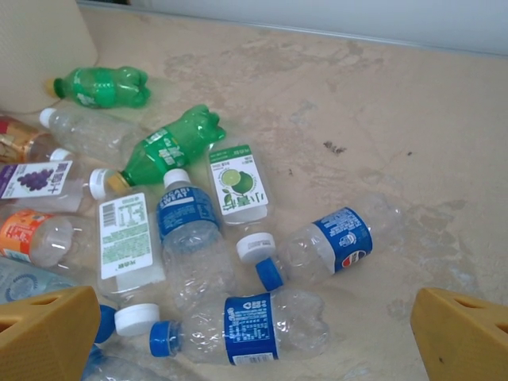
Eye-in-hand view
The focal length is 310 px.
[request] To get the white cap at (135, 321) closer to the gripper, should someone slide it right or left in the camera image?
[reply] right
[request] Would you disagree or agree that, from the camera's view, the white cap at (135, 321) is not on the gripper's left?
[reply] disagree
